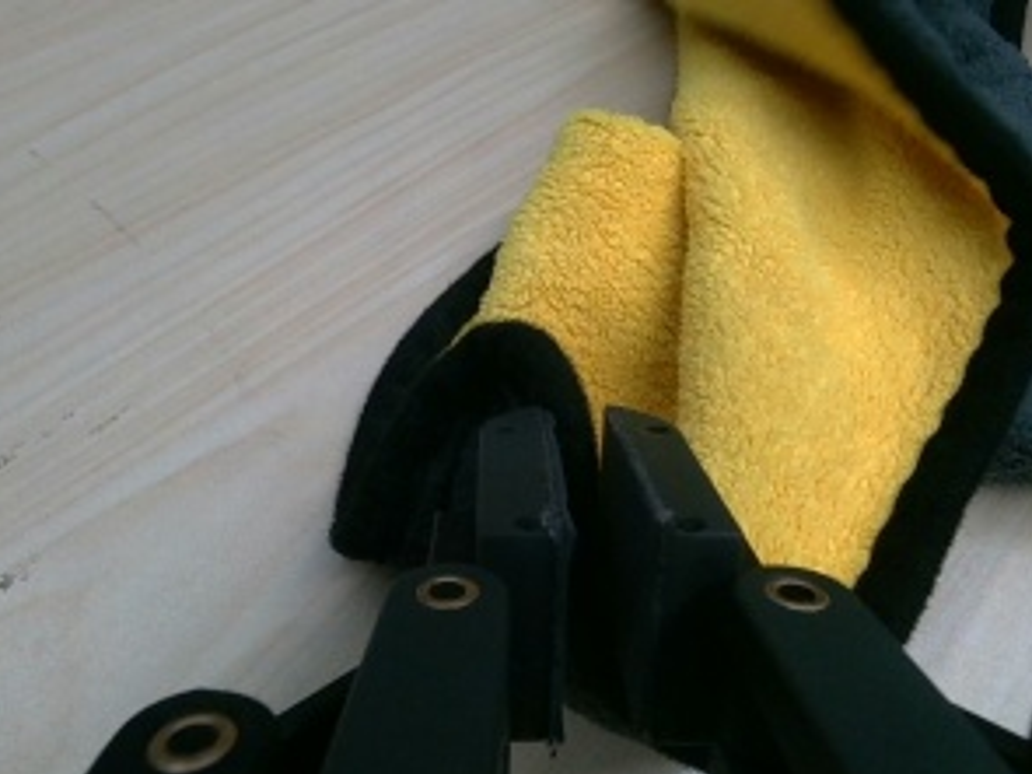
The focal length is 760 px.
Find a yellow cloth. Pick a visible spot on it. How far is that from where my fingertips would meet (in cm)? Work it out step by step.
Where the fingertips would meet: at (572, 471), depth ~ 11.4 cm
Yellow cloth: at (757, 257), depth ~ 14.5 cm
Forward = object depth - fingertip depth = 14.5 - 11.4 = 3.1 cm
Right of the fingertips ~ 3.8 cm
Down from the fingertips ~ -3.9 cm
Total distance = sqrt(forward**2 + right**2 + down**2) = sqrt(3.1**2 + 3.8**2 + (-3.9)**2) = 6.3 cm
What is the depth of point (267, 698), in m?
0.129
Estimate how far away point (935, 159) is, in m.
0.169
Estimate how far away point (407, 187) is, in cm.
19.6
